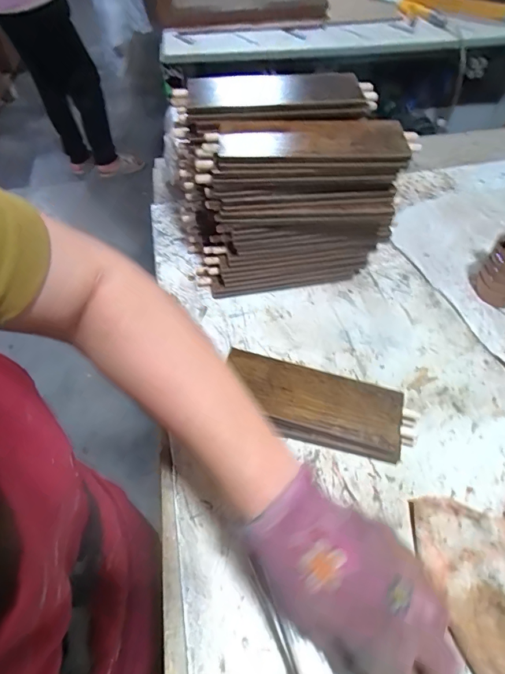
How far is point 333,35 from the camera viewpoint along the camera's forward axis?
1.228m

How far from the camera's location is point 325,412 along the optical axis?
1.294 ft

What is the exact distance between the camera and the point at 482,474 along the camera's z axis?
388mm

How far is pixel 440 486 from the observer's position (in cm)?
38.8

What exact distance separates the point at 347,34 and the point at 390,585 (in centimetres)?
142.9

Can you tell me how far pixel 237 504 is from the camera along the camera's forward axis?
24.3cm

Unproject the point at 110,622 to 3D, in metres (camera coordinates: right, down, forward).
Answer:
(-0.097, 0.195, 0.277)

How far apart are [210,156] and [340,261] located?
20.1 centimetres

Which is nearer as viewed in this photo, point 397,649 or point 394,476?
point 397,649

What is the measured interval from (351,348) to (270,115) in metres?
0.268

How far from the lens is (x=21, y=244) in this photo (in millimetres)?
225

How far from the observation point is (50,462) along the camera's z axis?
0.667ft

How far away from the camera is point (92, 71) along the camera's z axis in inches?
90.20

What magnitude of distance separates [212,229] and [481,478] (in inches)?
15.83

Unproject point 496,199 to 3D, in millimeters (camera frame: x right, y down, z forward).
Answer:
(373, -209, 619)

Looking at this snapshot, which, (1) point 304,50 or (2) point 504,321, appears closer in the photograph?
(2) point 504,321

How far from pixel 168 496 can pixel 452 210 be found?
1.870ft

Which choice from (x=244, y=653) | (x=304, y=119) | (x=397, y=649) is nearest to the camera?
(x=397, y=649)

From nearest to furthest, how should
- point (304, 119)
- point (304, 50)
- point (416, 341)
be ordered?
point (304, 119) < point (416, 341) < point (304, 50)

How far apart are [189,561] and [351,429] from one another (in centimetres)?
18.6

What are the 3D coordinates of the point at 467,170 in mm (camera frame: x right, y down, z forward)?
(360, -278, 678)

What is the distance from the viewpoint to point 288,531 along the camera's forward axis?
0.234 meters

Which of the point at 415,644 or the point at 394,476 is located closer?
the point at 415,644
